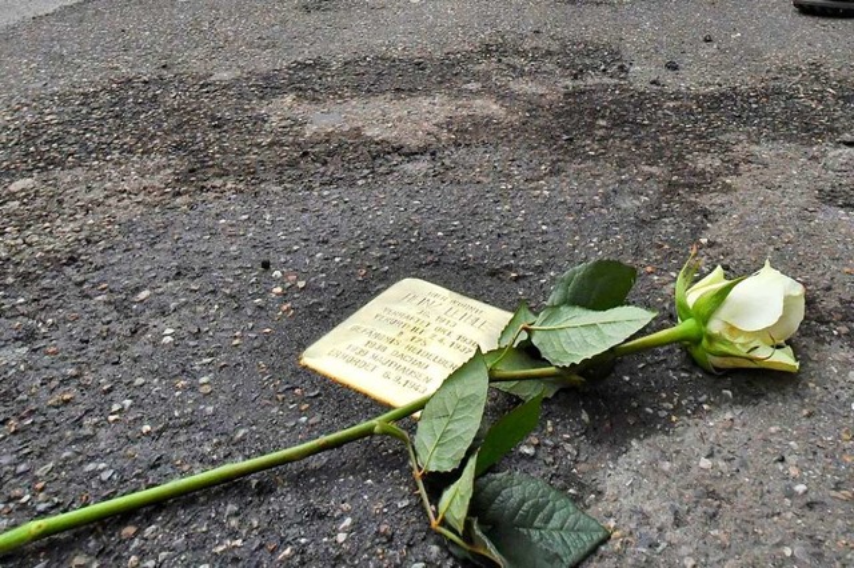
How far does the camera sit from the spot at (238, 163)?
approximately 35.7 in

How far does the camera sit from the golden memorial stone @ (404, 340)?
approximately 26.6 in

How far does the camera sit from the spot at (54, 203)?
approximately 33.6 in

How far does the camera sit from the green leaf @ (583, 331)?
approximately 24.2 in

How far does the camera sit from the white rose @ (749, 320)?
approximately 24.0 in

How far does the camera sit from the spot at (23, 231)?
approximately 32.2 in

